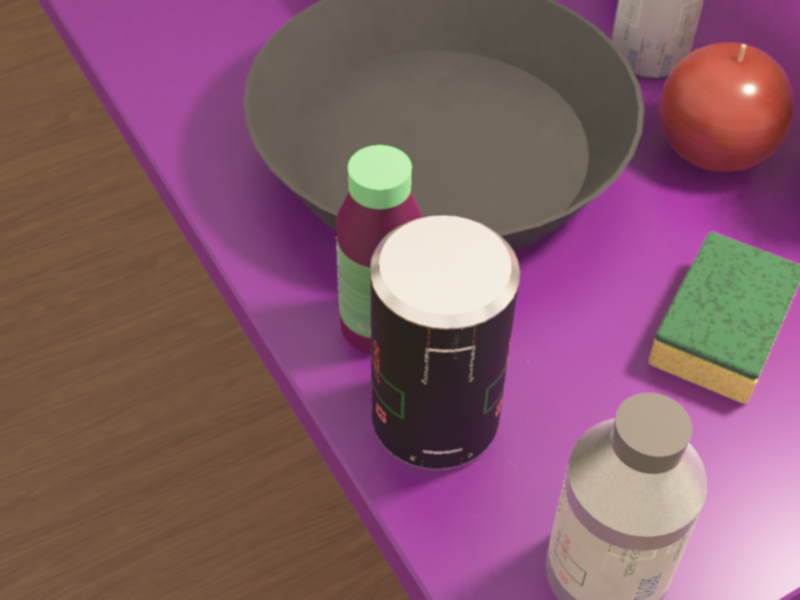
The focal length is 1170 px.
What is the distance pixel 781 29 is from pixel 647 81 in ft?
0.39

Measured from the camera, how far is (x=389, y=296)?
50.7 cm

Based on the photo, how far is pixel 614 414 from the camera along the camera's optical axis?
24.19 inches

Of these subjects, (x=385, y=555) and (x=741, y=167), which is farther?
(x=741, y=167)

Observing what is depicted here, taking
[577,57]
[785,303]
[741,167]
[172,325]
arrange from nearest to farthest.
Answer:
[785,303]
[741,167]
[577,57]
[172,325]

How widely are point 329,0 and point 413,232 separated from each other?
29.3cm

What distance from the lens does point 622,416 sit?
0.47 meters

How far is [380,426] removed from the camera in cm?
58.5

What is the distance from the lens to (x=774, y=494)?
585 millimetres

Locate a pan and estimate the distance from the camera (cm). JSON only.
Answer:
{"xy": [450, 102], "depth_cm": 76.5}

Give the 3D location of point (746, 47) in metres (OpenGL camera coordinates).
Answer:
(0.206, 0.150, -0.700)

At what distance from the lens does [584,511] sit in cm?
48.2

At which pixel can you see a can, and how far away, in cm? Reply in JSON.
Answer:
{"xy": [440, 339], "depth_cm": 50.5}

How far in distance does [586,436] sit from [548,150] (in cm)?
28.4

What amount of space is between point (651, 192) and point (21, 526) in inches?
37.20

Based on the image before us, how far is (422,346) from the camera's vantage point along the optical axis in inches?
20.14

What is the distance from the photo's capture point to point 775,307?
0.63 meters

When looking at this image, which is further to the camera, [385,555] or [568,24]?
[568,24]

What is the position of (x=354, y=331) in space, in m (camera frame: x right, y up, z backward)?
(-0.024, -0.017, -0.628)
